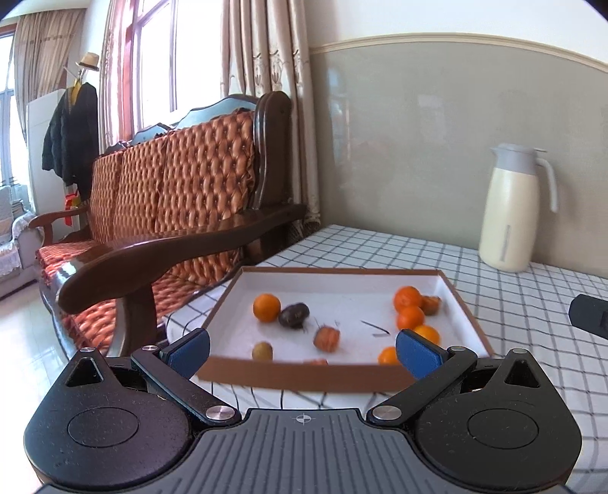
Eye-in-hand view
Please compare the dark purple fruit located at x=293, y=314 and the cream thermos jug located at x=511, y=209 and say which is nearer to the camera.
The dark purple fruit
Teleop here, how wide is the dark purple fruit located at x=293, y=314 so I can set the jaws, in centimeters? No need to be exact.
About 3 cm
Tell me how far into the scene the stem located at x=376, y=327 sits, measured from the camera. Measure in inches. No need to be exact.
About 15 in
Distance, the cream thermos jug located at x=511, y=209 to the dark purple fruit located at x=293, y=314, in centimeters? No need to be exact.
About 48 cm
